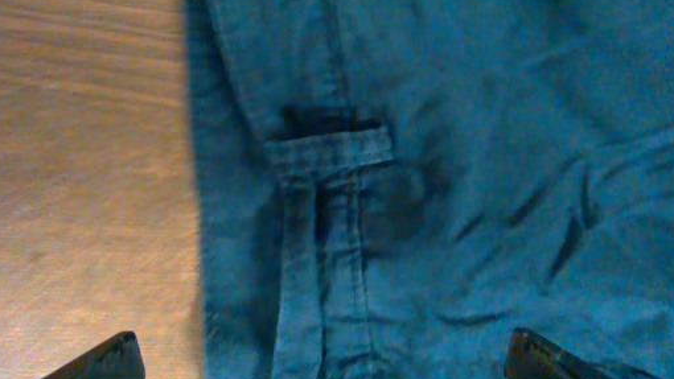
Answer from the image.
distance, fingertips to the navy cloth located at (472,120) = 11.4 cm
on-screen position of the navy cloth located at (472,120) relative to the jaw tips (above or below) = above
